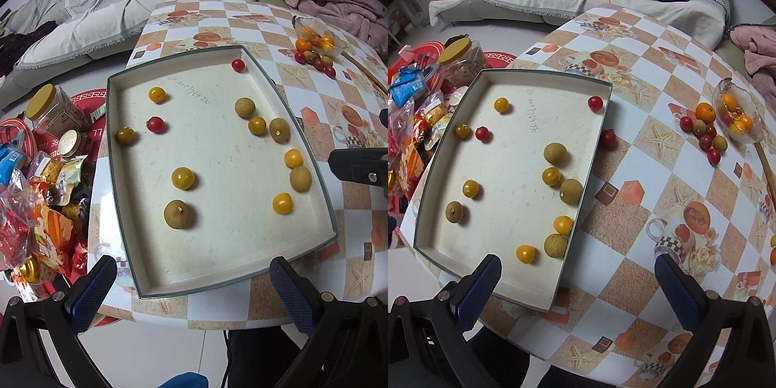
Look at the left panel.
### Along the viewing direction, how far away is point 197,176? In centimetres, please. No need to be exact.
20cm or so.

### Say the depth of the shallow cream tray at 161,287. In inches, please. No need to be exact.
7in or so.

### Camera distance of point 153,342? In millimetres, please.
The depth is 667mm.

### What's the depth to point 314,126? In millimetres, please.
I'd estimate 207mm.

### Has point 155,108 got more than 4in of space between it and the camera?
yes

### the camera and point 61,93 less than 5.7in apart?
no

